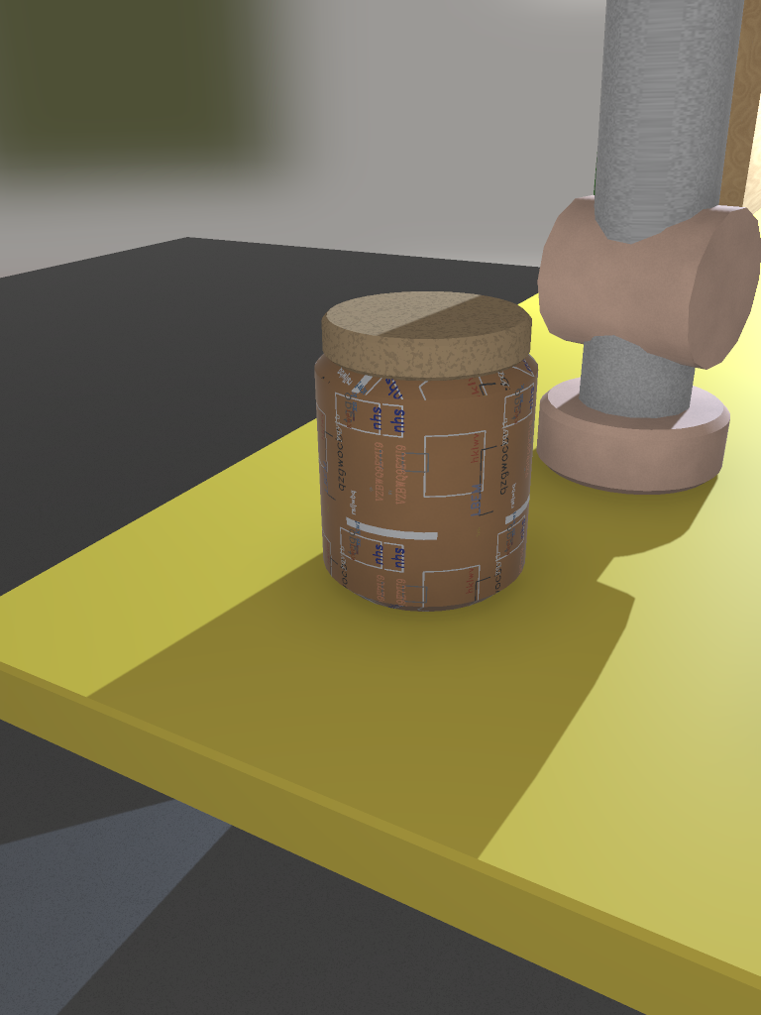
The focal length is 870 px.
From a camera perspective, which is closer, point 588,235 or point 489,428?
point 489,428

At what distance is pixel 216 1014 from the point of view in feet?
3.30

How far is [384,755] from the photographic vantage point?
27.3 centimetres

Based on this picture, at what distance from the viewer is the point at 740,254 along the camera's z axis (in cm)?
41.3

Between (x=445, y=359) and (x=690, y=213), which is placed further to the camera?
(x=690, y=213)

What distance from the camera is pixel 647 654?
319 mm

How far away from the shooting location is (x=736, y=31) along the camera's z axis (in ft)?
1.23

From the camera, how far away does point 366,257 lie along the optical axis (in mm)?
5370

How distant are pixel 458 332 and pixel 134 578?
175mm

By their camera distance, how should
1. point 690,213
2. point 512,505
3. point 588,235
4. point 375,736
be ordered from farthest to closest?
point 588,235
point 690,213
point 512,505
point 375,736

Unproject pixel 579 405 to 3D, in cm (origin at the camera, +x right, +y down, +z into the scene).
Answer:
(10.5, -5.3, 45.9)

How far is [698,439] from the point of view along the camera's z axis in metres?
0.43

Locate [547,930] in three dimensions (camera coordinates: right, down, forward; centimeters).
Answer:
(4.4, 11.2, 23.1)

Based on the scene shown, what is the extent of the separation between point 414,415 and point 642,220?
17.6 centimetres

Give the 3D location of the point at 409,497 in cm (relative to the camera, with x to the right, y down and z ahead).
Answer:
(1.1, -0.4, 31.9)

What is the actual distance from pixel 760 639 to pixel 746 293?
0.19 metres

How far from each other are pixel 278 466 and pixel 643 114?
24.7cm

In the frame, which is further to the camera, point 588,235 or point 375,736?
point 588,235

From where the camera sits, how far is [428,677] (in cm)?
30.8

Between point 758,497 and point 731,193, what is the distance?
3.140ft

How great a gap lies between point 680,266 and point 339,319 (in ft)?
0.55

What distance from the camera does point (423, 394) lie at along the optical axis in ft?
0.99

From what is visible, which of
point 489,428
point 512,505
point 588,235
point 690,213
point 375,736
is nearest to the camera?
point 375,736
